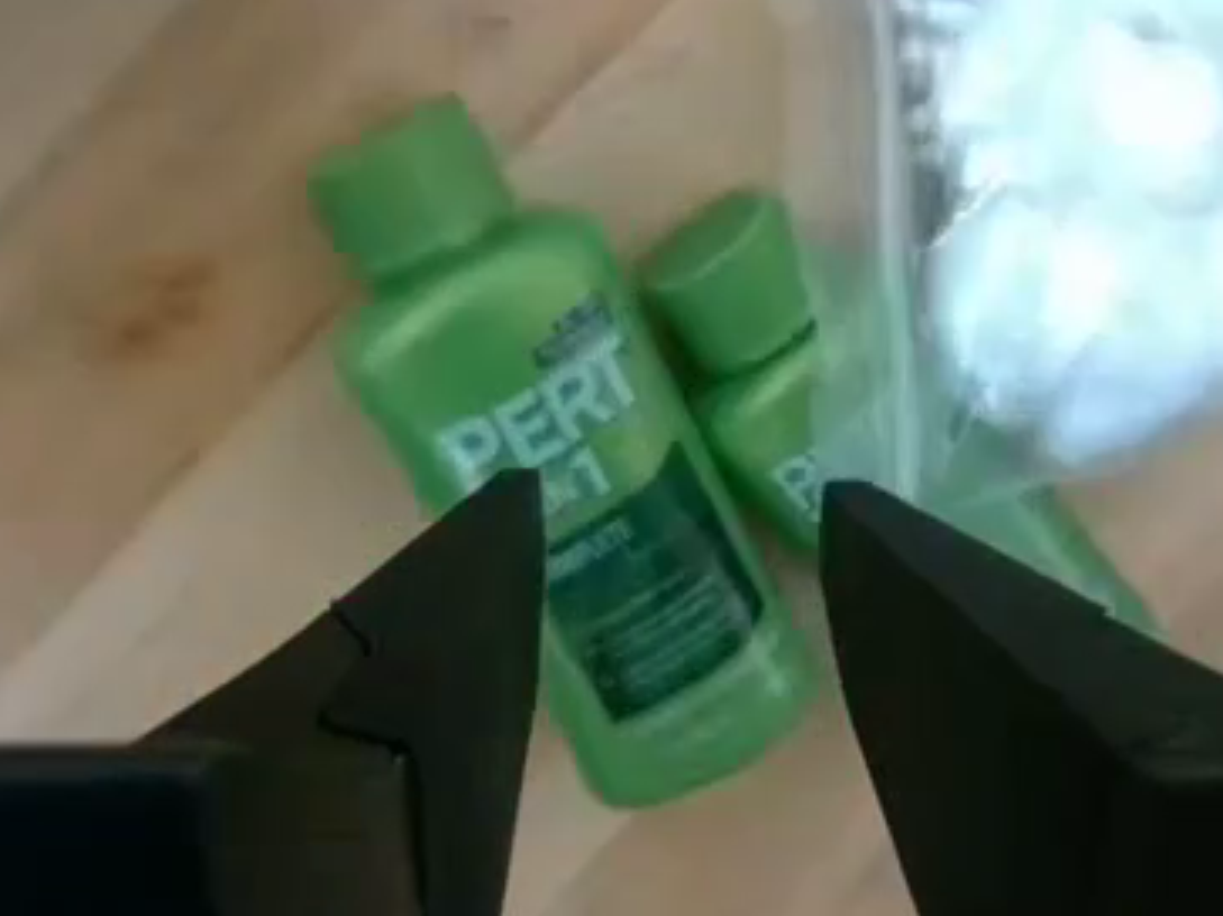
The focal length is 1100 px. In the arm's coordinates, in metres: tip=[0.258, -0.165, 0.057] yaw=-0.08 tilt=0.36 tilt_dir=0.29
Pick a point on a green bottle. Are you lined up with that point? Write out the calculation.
Green bottle: pixel (496, 355)
Where the gripper would land: (603, 448)
Error right in the image ≈ -0.012 m
Error up in the image ≈ 0.012 m
Image right, in the arm's axes = (cos(yaw), sin(yaw)) = (cos(-0.08), sin(-0.08)) = (0.997, -0.080)
Image up, in the arm's axes = (-sin(yaw), cos(yaw)) = (0.080, 0.997)
Move = error right × image right + error up × image up = -0.012 × (0.997, -0.080) + 0.012 × (0.080, 0.997) = (-0.011, 0.013) m
Target = tip + move = (0.258, -0.165) + (-0.011, 0.013) = (0.247, -0.152) m
Distance to move = √((-0.011)² + 0.013²) = 0.017 m
Lined up (within 0.02 m)? 0.017 < 0.02, so yes
